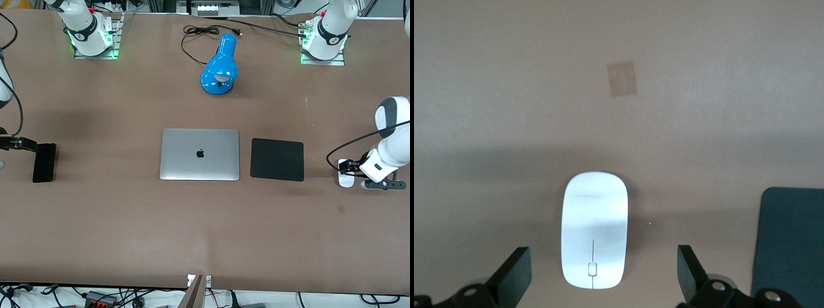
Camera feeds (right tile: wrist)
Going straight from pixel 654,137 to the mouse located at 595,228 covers 99 mm.
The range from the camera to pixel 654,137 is 231 mm.
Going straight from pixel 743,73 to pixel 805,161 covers 104 mm.
